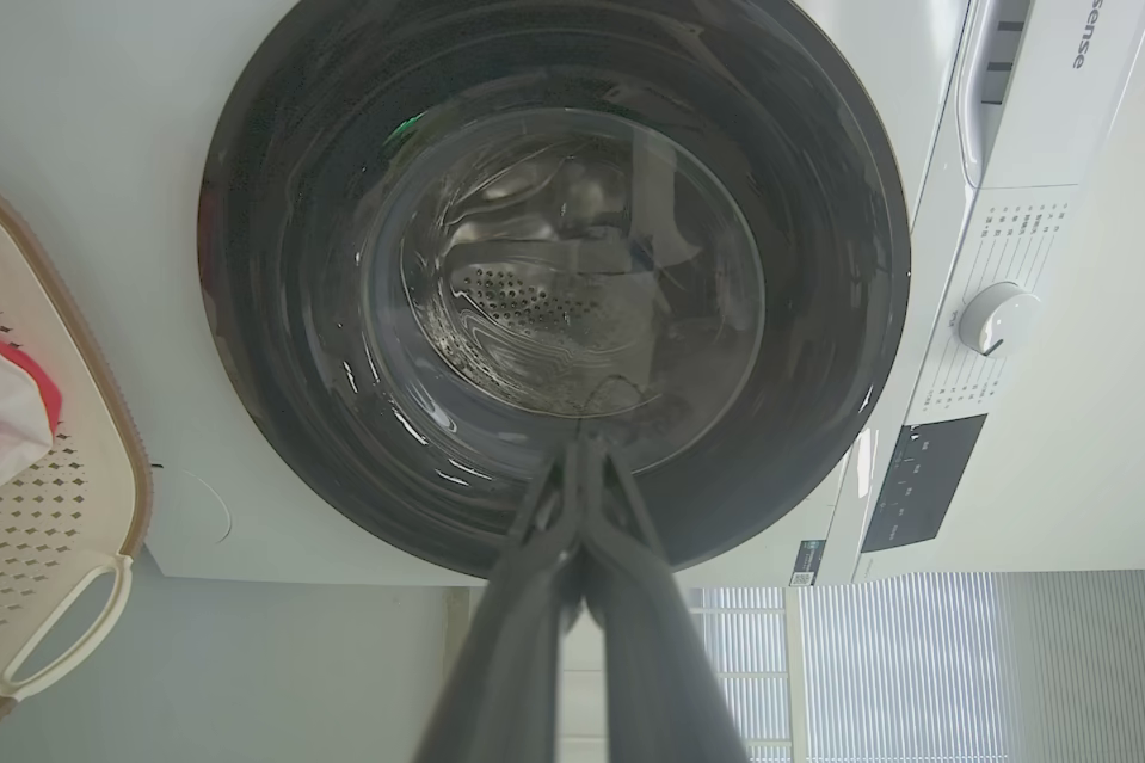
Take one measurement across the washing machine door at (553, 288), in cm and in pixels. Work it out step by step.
Real size ≈ 48.9 cm
Endpoints: (202, 288), (906, 288)
Size in the image = 906 - 202 = 704 px
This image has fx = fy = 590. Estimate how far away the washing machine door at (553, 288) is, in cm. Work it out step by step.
Distance = focal length × real size / size in the image = 590 × 48.9 / 704 = 41.0 cm
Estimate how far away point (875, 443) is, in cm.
51.7
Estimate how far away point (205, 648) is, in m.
0.743
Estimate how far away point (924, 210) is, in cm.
41.0
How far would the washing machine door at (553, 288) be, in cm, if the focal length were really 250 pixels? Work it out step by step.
Distance = focal length × real size / size in the image = 250 × 48.9 / 704 = 17.4 cm
